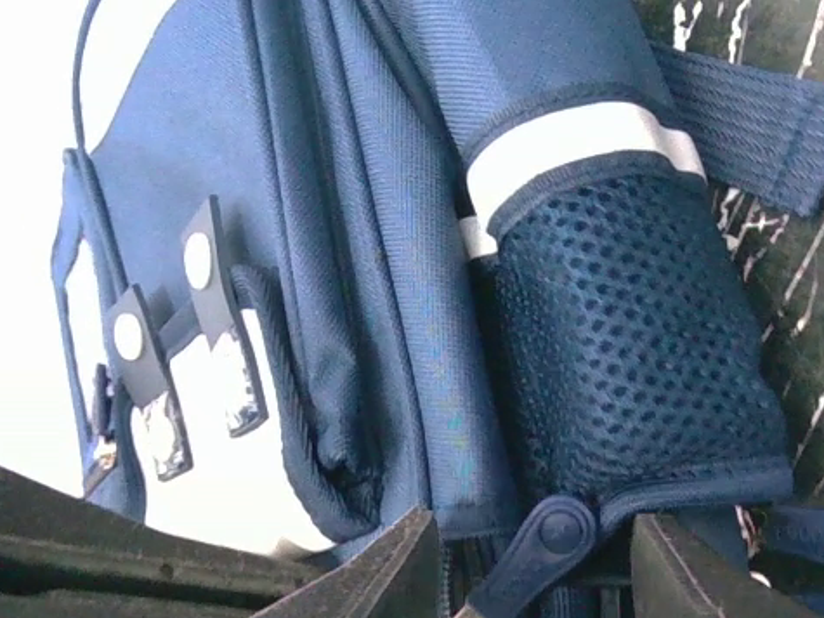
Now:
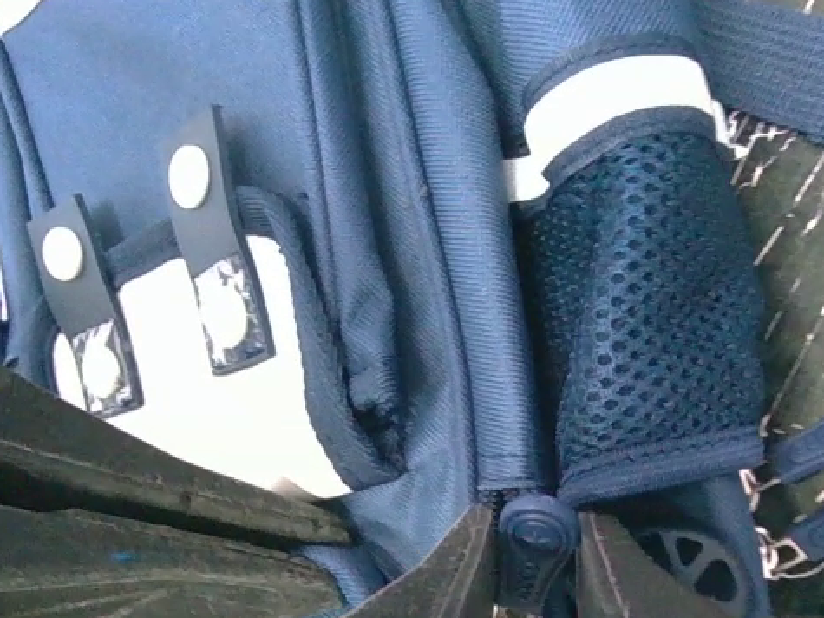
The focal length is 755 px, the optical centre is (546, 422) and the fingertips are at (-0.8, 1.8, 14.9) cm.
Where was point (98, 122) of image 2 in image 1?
[154, 219]
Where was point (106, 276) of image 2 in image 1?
[159, 353]
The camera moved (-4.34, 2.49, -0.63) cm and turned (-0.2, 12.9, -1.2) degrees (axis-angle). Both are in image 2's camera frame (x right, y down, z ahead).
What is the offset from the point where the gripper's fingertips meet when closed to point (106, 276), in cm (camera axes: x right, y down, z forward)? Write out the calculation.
In image 1: (159, 353)
Lens distortion: small
Corrected for the turn = (159, 353) rotated by (0.2, -12.9, 1.2) degrees = (-87, 328)
Shift in x = -87 - 106 = -193 px
Pixels from centre = -87 - 546 = -633 px
Depth = (focal length * move right - pixels from centre * move ahead) / shift = (755 * (-4.34) - (-633) * (-0.63)) / (-193) = (-3276.7 - 398.79) / (-193) = -3675.49 / (-193) = 19.0 cm
Right of the camera = (x - centre x) * depth / focal length = (106 - 546) * 19.0 / 755 = -11.1 cm
Down from the camera = (y - centre y) * depth / focal length = (276 - 422) * 19.0 / 755 = -3.7 cm
From the fingertips = (right, down, depth) - fingertips = (-11.1, -3.7, 19.0) - (-0.8, 1.8, 14.9) = (-10.3, -5.5, 4.1) cm
Would the fingertips close on that exact spot? no
